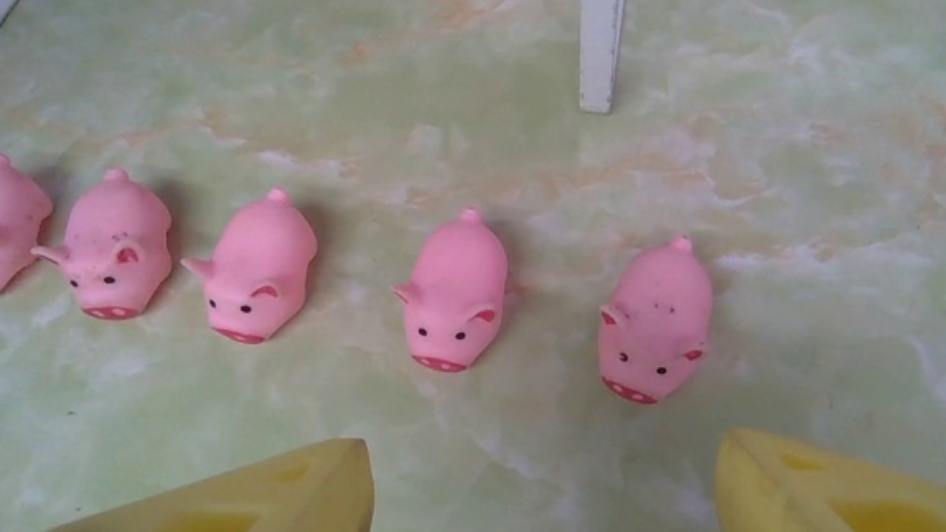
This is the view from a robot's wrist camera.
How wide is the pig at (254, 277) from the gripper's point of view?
Somewhere near 4.2 cm.
